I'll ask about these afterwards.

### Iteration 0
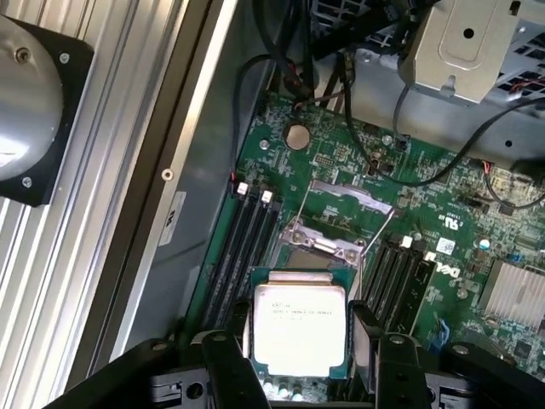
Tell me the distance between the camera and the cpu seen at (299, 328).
Approximately 14.5 cm
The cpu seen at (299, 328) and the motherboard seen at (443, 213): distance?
Approximately 18.9 cm

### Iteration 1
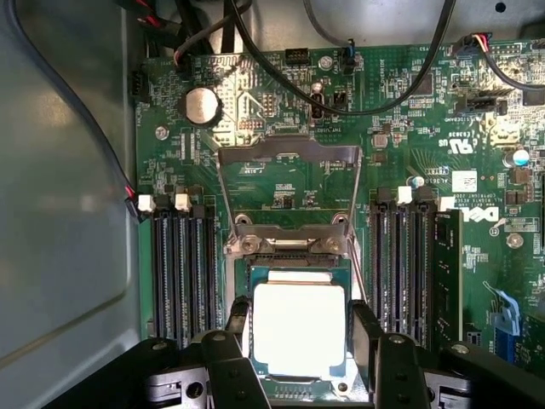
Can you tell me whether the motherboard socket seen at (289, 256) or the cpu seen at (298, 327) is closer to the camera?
The cpu
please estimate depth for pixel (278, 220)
Approximately 19.1 cm
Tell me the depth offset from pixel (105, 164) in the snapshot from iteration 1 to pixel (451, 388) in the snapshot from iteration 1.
Approximately -8.0 cm
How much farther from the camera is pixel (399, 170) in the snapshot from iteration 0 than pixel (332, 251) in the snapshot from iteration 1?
9.2 cm
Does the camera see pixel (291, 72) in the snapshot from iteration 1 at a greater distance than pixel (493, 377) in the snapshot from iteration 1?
Yes
